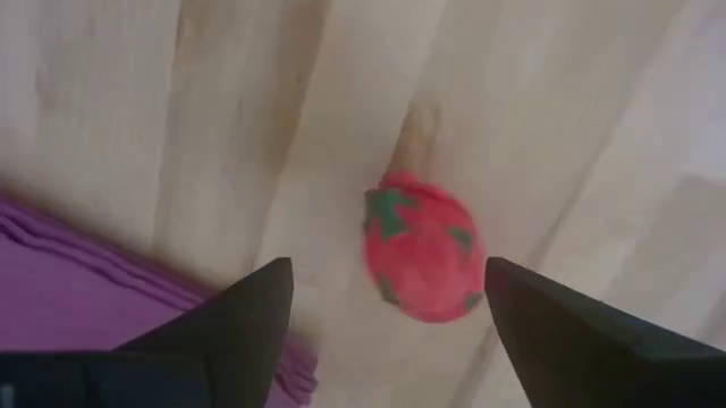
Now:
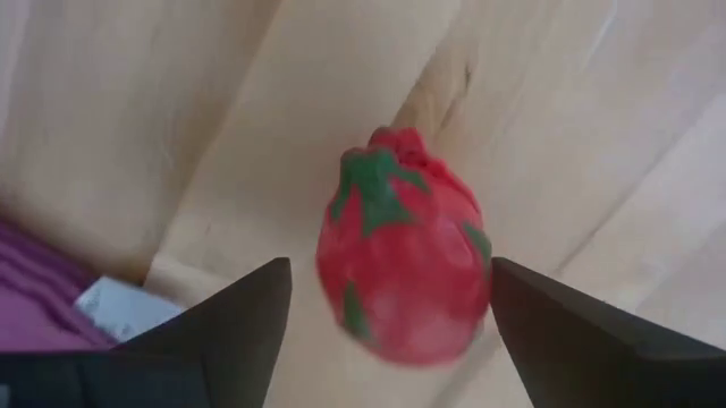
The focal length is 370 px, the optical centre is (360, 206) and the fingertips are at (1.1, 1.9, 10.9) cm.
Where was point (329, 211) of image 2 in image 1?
[364, 227]
